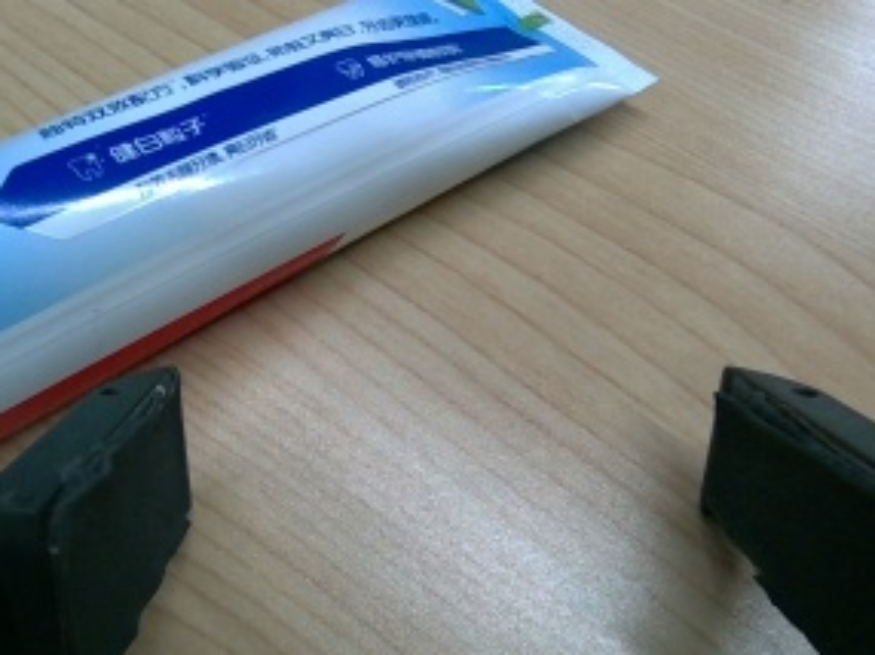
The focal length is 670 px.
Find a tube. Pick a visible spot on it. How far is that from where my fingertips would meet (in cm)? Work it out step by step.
Where the fingertips would meet: at (440, 405), depth ≈ 11.2 cm
Tube: at (120, 197), depth ≈ 9.6 cm
Ahead = object depth − fingertip depth = 9.6 − 11.2 = -1.6 cm
Right of the fingertips ≈ -4.7 cm
Down from the fingertips ≈ -3.1 cm
Straight-line distance = √(ahead² + right² + down²) = √((-1.6)² + (-4.7)² + (-3.1)²) = 5.9 cm
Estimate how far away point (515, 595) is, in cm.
9.7
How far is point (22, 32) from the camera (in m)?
0.16
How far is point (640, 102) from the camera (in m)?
0.15
